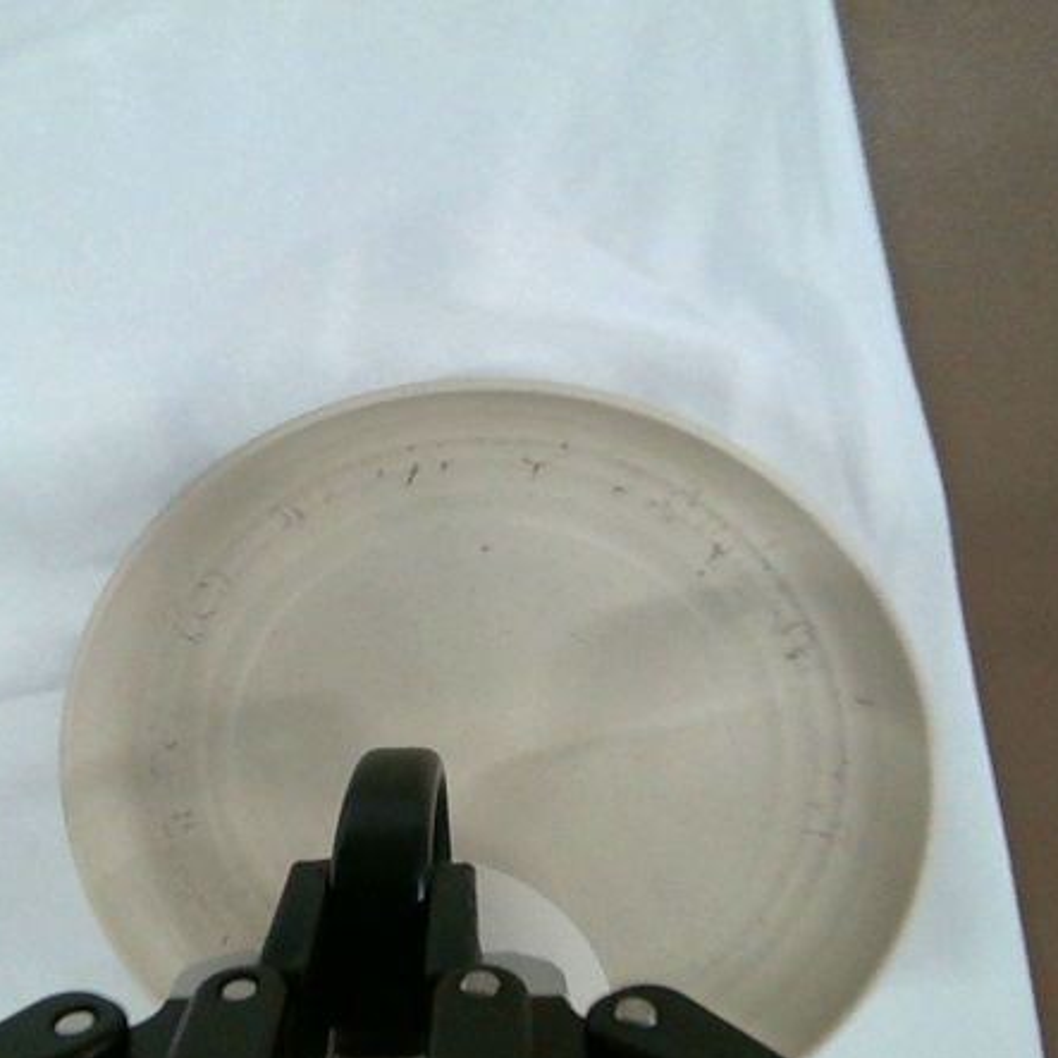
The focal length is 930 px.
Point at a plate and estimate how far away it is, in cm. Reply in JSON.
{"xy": [540, 583], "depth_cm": 24.6}
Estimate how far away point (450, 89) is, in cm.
21.9
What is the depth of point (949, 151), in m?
0.215
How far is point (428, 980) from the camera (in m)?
0.123
